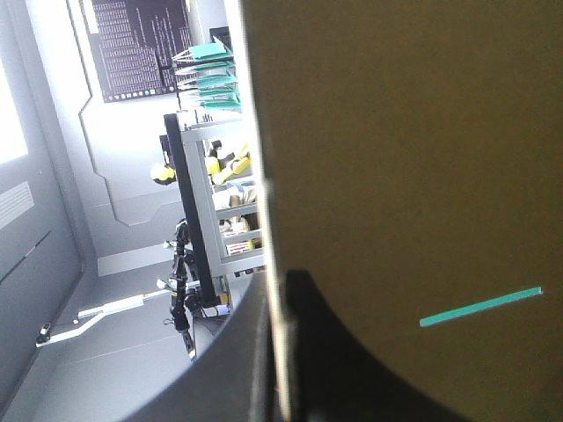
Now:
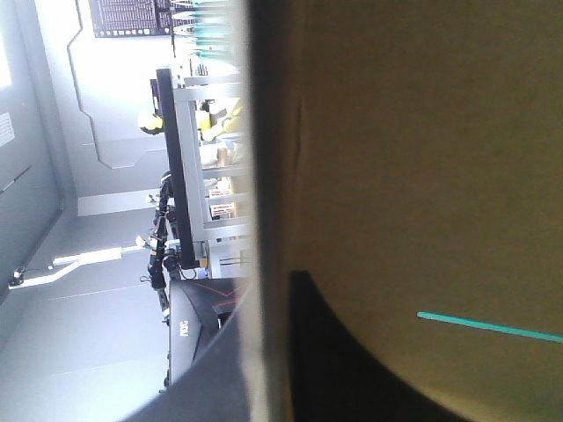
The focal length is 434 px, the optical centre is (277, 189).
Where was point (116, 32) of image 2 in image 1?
[124, 96]
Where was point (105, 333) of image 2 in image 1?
[133, 391]
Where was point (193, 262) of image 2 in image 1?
[213, 299]
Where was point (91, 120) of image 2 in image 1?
[105, 181]
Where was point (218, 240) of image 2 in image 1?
[236, 274]
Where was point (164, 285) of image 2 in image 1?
[187, 326]
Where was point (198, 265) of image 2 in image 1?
[219, 301]
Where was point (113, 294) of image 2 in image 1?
[138, 351]
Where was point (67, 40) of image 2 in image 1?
[78, 108]
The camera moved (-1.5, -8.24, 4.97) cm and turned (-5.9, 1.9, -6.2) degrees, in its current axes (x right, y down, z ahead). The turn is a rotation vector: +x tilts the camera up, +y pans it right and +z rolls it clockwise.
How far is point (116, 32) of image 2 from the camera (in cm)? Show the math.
Same point in image 1: (124, 96)
Lens distortion: small
Without the rotation = (124, 96) rotated by (5.9, -1.9, 6.2) degrees = (117, 29)
Disparity in y = 29 − 32 = -3 px, too small to triangulate
Depth by eye ≈ 610.6 cm
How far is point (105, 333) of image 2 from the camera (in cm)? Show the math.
Same point in image 1: (133, 391)
Lens distortion: small
Without the rotation = (133, 391) rotated by (5.9, -1.9, 6.2) degrees = (105, 324)
Disparity in y = 324 − 333 = -9 px, too small to triangulate
Depth by eye ≈ 465.5 cm
